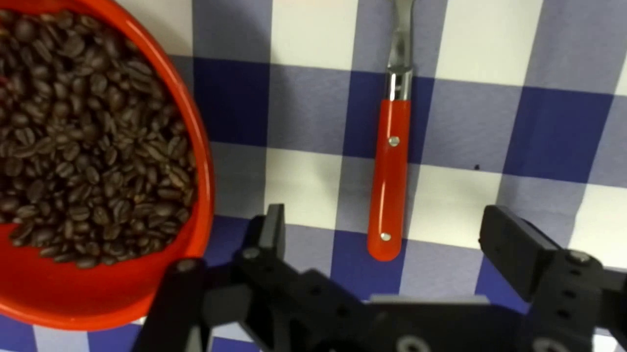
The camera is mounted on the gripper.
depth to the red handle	19 centimetres
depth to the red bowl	19 centimetres
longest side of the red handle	9 centimetres
